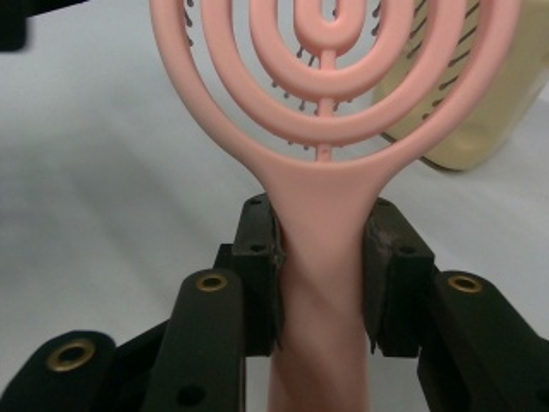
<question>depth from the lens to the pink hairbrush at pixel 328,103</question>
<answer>It's roughly 8.1 cm from the lens.</answer>
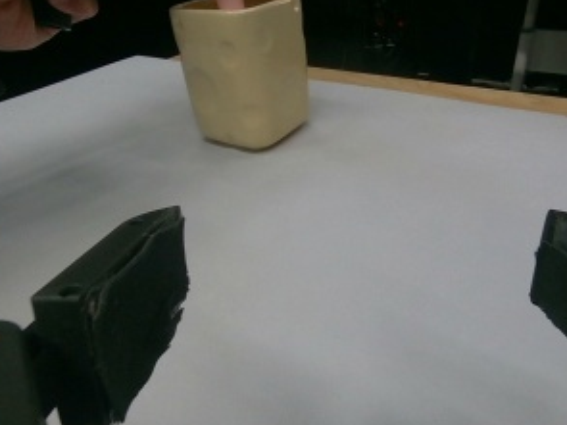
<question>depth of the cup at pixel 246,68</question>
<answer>It's roughly 30.7 cm from the lens.</answer>
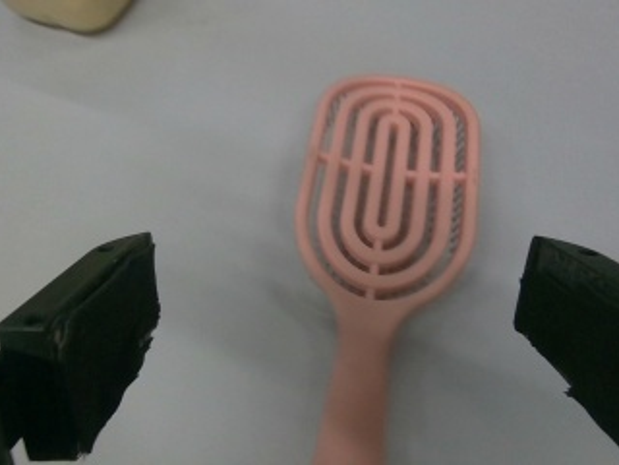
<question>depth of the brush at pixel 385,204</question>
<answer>It's roughly 18.2 cm from the lens.</answer>
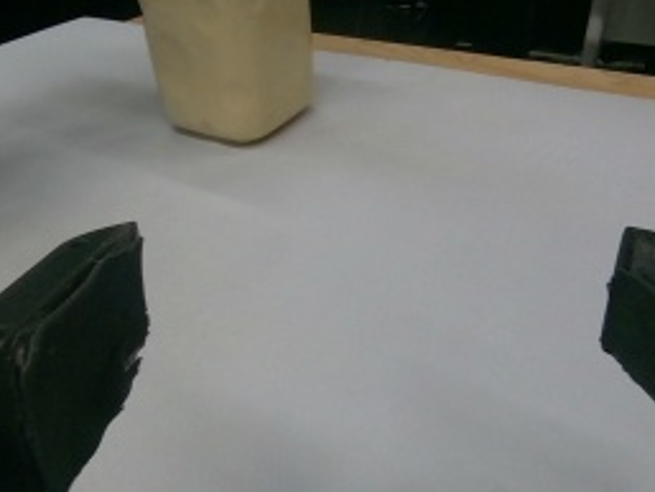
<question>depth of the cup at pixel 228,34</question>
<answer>It's roughly 29.8 cm from the lens.</answer>
